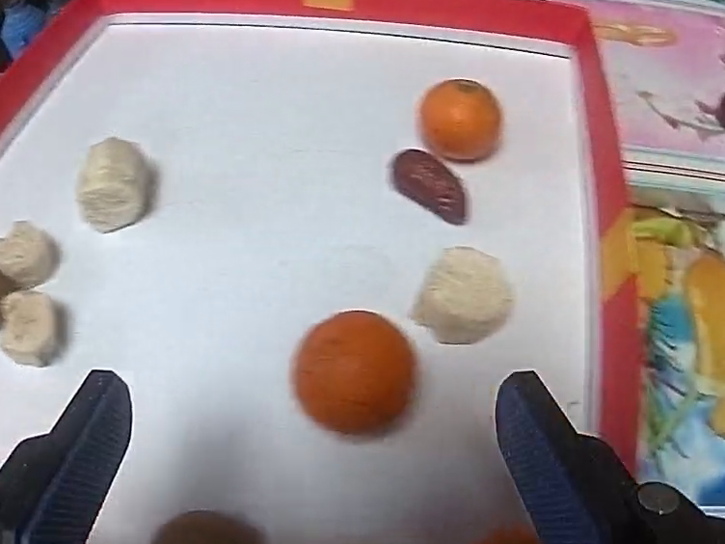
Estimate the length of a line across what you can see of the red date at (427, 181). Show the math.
Physical span ~ 3.1 cm
Opposite edges: (391, 160), (466, 205)
Span in pixels = sqrt((466 - 391)**2 + (205 - 160)**2) = 87 px
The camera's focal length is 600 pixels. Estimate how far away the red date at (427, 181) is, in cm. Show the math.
Depth = focal length * physical span / span in pixels = 600 * 3.1 / 87 = 21.4 cm
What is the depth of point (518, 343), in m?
0.17
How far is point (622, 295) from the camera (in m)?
0.16
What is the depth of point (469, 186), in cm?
21.5
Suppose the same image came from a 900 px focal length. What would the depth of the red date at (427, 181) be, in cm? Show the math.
Depth = focal length * physical span / span in pixels = 900 * 3.1 / 87 = 32.1 cm
